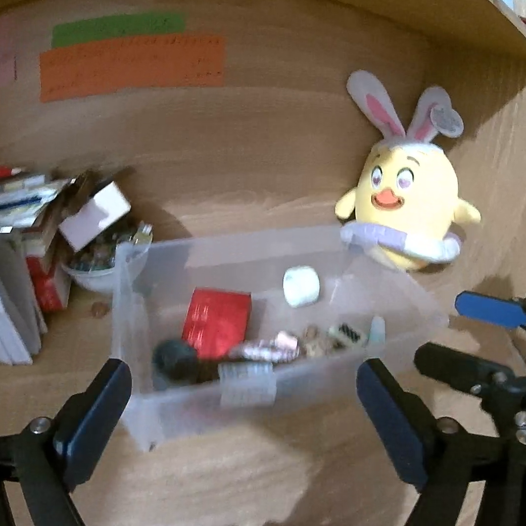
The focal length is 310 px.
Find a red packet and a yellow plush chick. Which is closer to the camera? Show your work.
Red packet: at (218, 315), depth ~ 27.2 cm
Yellow plush chick: at (405, 201), depth ~ 32.5 cm
Compare the depths: 27.2 < 32.5
Closer: red packet
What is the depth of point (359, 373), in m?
0.108
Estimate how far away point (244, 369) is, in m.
0.202
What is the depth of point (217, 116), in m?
0.321
